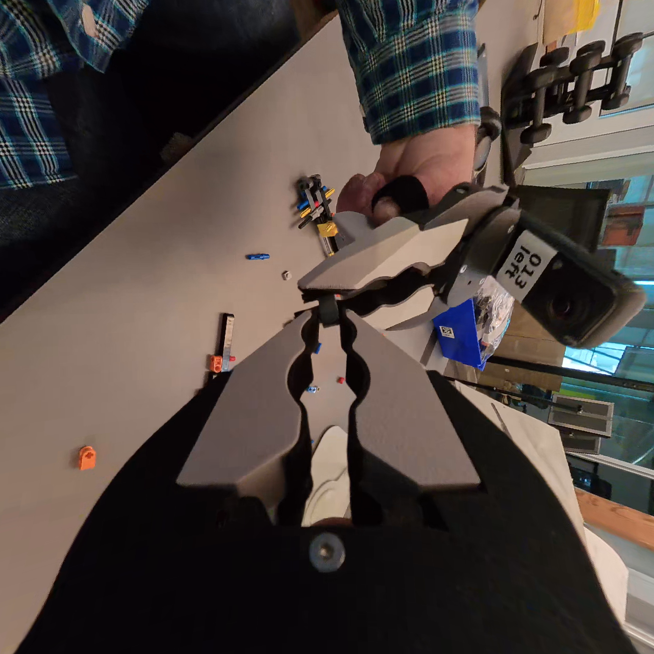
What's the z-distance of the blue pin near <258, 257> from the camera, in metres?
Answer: roughly 0.307 metres
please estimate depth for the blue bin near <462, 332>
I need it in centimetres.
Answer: roughly 68.1 centimetres
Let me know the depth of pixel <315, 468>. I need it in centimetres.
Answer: roughly 43.4 centimetres
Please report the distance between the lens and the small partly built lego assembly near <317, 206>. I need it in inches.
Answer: roughly 14.0 inches
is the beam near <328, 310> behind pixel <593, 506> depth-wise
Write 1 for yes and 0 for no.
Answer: 0
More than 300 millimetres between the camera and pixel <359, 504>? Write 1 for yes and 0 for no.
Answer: 1
